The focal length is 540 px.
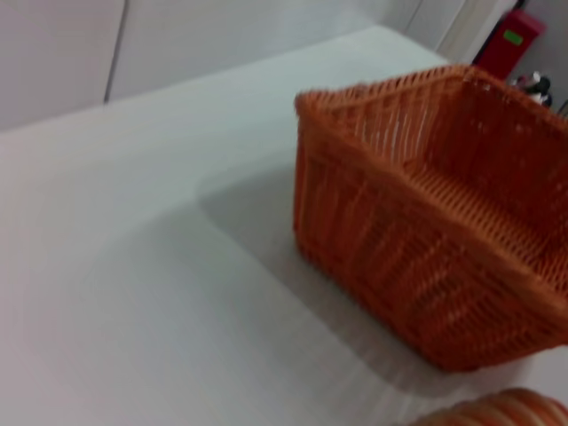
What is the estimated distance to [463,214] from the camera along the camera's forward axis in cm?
45.8

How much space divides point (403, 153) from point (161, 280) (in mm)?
255

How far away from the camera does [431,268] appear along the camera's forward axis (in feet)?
0.90

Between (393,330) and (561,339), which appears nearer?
(561,339)

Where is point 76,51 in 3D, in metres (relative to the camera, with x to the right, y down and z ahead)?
(-0.131, -0.107, 0.354)

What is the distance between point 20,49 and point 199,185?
13.3cm

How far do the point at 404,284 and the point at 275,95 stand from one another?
28.9 cm

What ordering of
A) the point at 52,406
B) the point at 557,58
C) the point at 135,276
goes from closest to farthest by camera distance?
1. the point at 52,406
2. the point at 135,276
3. the point at 557,58

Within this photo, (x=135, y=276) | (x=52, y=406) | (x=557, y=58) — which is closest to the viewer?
(x=52, y=406)

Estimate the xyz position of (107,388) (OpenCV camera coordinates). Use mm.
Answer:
(-74, 75, 237)

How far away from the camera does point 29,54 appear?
32.5 centimetres

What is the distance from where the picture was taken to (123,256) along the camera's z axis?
297mm

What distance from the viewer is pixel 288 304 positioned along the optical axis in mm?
315

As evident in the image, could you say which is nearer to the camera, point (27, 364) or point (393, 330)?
point (27, 364)

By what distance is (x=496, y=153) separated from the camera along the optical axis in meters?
0.49

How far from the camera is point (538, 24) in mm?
2853

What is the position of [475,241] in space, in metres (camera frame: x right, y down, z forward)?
(0.090, 0.012, 0.248)

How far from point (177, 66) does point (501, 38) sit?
2817 millimetres

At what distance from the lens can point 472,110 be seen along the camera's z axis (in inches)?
19.27

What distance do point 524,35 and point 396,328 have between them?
293.3cm

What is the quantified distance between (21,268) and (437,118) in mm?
361

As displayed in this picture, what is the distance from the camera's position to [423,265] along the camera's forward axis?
277mm

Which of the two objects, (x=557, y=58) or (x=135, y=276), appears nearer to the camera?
(x=135, y=276)
